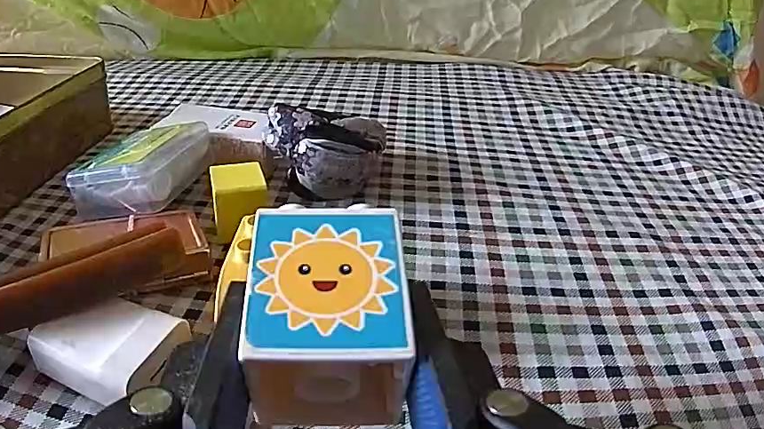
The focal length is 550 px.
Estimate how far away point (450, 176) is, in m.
0.316
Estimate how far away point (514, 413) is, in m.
0.074
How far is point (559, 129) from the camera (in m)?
0.385
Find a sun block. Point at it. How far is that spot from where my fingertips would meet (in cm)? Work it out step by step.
Where the fingertips would meet: pixel (328, 307), depth ~ 12.9 cm
Sun block: pixel (324, 341), depth ~ 9.3 cm
Forward = object depth - fingertip depth = 9.3 - 12.9 = -3.6 cm
Right of the fingertips ~ -0.1 cm
Down from the fingertips ~ -0.4 cm
Straight-line distance = sqrt(forward**2 + right**2 + down**2) = sqrt((-3.6)**2 + (-0.1)**2 + (-0.4)**2) = 3.6 cm
